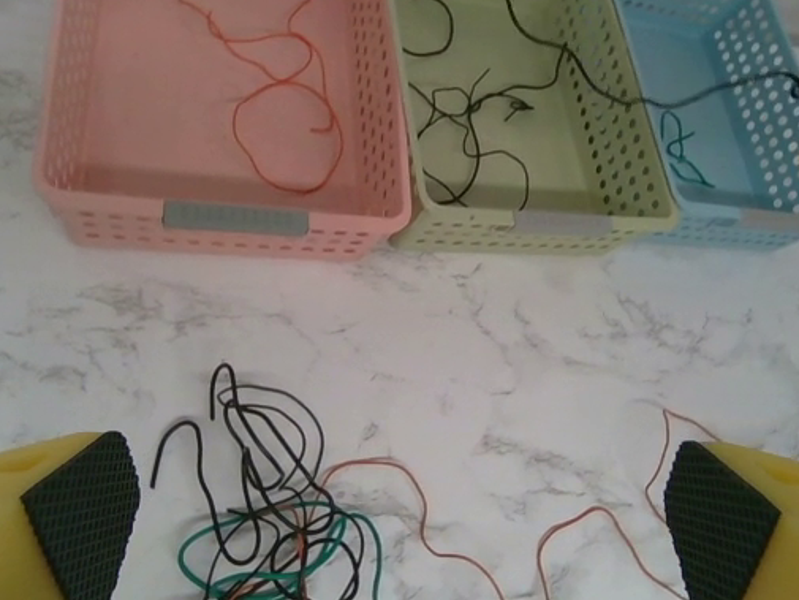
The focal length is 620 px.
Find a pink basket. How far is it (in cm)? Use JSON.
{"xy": [143, 165], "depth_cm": 42.1}
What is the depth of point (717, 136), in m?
0.63
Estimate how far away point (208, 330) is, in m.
0.40
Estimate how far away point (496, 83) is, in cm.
55.6
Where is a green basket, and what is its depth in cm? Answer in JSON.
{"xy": [586, 149], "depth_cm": 54.7}
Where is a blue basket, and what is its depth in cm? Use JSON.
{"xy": [700, 18], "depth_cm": 66.2}
